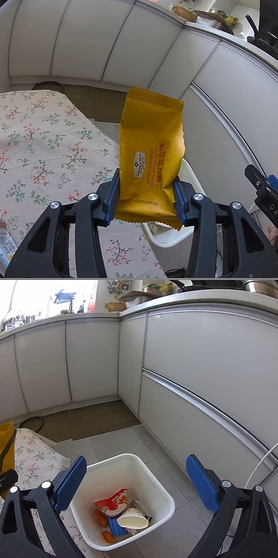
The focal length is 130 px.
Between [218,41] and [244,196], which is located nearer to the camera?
[244,196]

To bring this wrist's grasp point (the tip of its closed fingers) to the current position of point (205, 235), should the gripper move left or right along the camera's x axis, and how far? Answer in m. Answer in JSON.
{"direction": "right", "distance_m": 0.022}

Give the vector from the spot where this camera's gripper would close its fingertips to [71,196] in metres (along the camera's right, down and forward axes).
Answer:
(-0.138, 0.073, 0.081)

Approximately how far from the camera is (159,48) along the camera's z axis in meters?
0.796

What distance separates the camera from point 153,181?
0.318ft

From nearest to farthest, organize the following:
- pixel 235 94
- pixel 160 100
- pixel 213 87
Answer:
pixel 160 100
pixel 235 94
pixel 213 87

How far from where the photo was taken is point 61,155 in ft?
0.837

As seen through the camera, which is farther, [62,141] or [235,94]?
[235,94]

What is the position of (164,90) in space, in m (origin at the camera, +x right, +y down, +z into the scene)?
(0.177, -0.344, 0.880)

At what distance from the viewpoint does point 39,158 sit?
0.224 m

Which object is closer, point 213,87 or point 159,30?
point 213,87

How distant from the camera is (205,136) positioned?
580 millimetres

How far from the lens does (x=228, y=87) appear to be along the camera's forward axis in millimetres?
462

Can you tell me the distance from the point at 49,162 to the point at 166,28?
999 millimetres

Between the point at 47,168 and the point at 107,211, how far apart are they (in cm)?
23.3

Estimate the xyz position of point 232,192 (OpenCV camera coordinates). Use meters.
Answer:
(0.398, 0.231, 0.426)

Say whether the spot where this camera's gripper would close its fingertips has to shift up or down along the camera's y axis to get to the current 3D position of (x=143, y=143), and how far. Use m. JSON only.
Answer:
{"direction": "up", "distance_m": 0.032}

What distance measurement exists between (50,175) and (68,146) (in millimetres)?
83

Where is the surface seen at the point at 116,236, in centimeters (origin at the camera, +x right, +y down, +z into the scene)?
(-4.5, 18.0, 19.2)

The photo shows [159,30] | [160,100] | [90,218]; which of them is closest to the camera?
[90,218]

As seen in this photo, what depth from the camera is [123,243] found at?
0.187 metres

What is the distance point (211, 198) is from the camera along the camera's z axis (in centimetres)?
52.0

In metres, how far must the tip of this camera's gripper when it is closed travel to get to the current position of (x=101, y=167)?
0.176

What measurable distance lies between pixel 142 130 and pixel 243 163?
1.711 ft

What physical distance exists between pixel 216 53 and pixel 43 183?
842mm

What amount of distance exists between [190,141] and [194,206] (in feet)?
2.144

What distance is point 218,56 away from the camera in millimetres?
482
